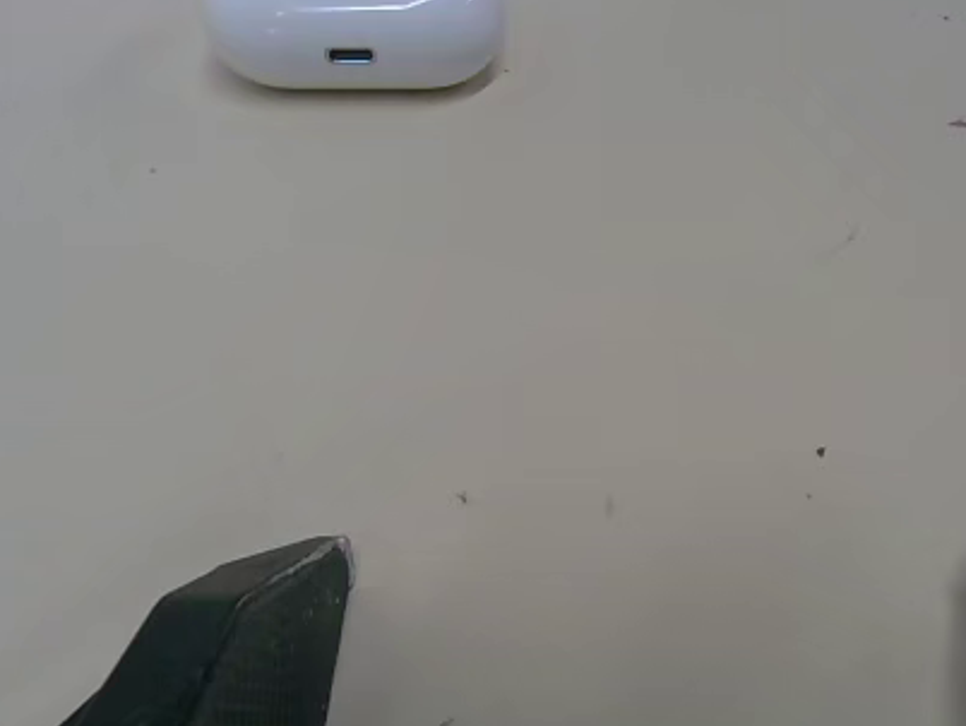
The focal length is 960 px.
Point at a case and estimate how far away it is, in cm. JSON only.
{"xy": [354, 3], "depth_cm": 15.7}
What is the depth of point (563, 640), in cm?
10.6
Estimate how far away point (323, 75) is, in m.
0.163
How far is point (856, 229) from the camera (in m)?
0.151
